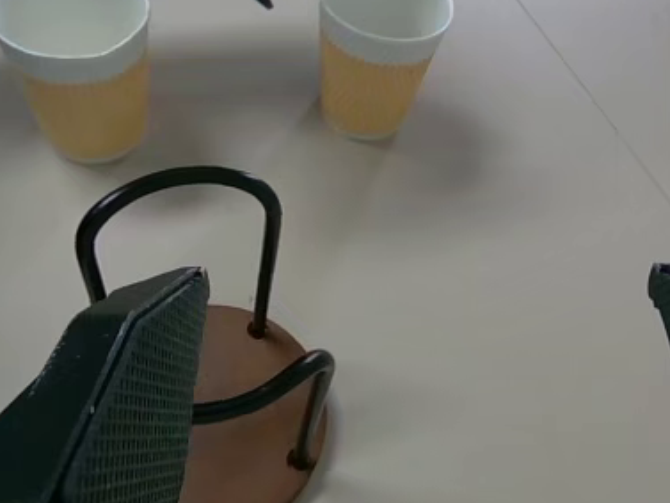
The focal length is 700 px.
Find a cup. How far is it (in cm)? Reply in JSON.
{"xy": [66, 18], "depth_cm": 35.8}
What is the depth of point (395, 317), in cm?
35.7
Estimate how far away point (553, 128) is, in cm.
46.1
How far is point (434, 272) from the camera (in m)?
0.378
